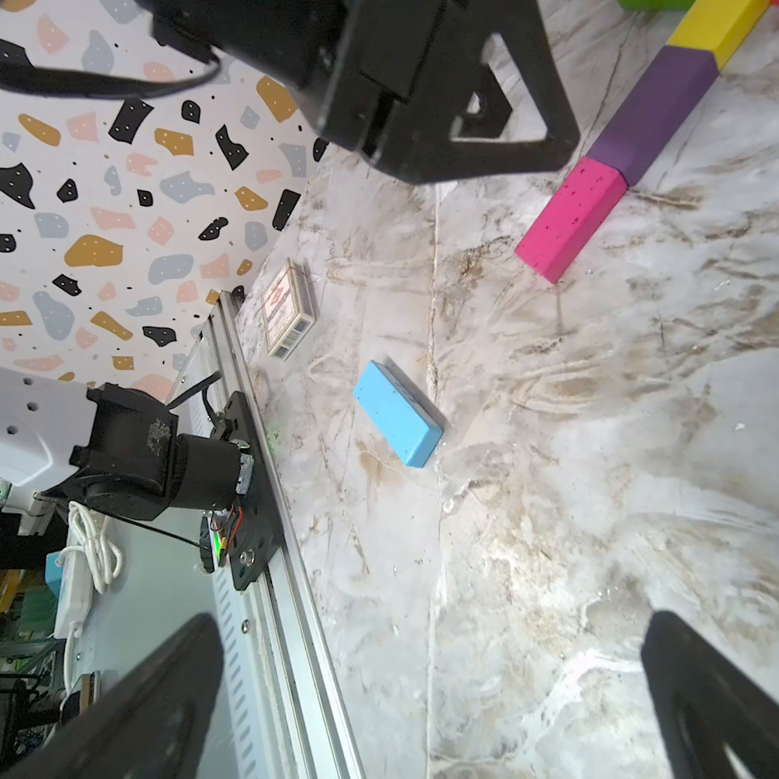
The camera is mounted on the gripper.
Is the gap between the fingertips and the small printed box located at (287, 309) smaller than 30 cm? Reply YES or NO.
NO

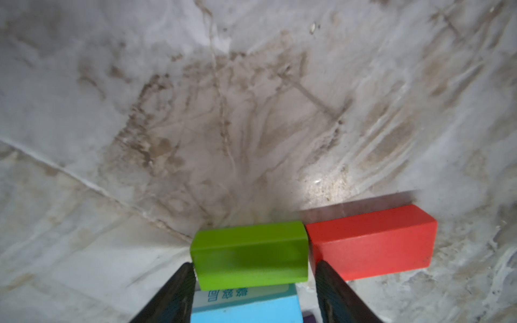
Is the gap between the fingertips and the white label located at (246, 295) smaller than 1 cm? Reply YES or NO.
NO

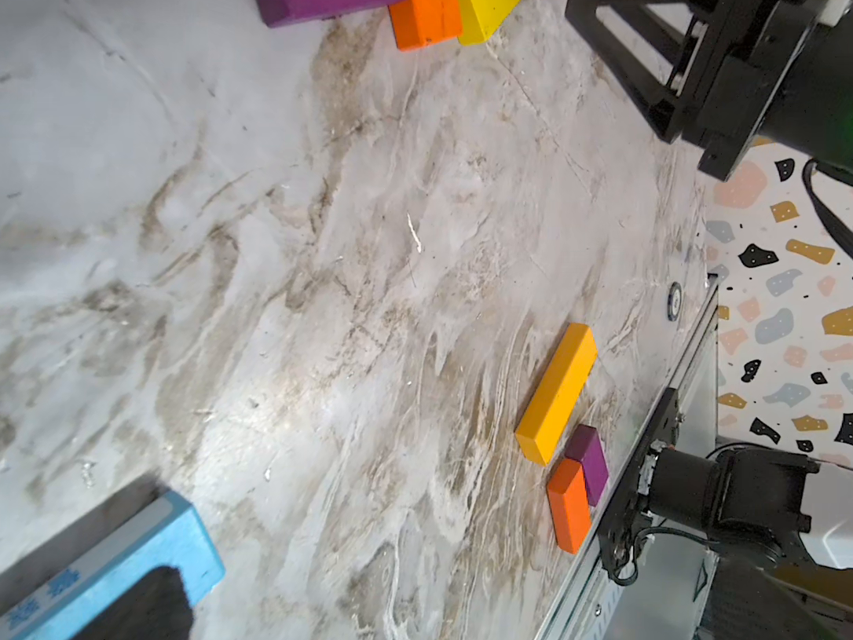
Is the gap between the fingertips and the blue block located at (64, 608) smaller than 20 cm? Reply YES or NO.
YES

